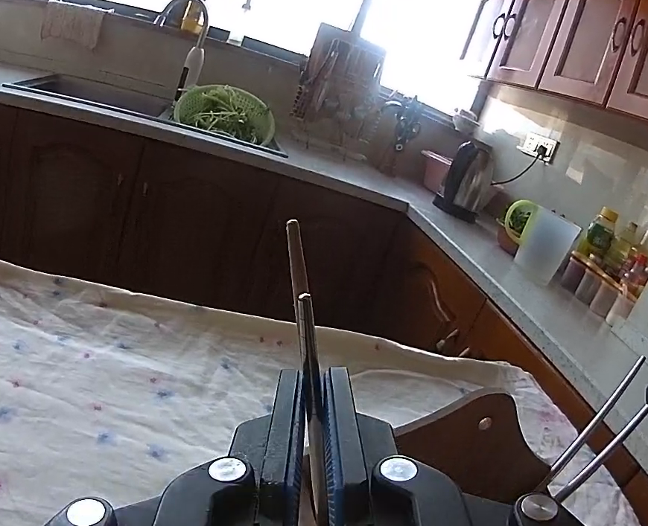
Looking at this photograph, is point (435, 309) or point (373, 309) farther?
point (373, 309)

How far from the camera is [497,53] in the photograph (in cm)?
142.2

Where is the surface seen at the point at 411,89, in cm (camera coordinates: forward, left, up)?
(185.0, -37.8, 74.1)

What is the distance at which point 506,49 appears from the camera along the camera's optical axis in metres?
1.382

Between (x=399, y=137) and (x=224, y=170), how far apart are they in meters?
0.709

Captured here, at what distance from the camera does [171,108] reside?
1.338 meters

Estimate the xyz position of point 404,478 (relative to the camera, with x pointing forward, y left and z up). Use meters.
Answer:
(0.075, -0.015, -0.039)

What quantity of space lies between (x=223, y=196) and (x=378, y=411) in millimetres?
820

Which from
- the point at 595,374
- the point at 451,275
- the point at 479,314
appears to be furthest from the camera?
the point at 451,275

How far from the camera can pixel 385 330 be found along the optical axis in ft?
3.953

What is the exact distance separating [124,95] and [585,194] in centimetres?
152.4

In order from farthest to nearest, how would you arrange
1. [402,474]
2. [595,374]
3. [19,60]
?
[19,60]
[595,374]
[402,474]

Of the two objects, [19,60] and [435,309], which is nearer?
[435,309]

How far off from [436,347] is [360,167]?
0.733 metres

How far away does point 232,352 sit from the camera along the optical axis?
16.82 inches

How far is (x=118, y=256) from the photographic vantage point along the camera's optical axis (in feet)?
3.727

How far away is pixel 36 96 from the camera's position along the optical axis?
917 millimetres

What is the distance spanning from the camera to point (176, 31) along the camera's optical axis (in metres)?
1.385

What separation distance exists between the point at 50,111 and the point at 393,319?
1020 mm

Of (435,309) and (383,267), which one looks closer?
(435,309)

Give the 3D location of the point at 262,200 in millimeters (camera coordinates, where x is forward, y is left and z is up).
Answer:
(1161, 156, 160)

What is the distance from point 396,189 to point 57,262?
997mm

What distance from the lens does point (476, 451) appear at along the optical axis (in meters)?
0.183
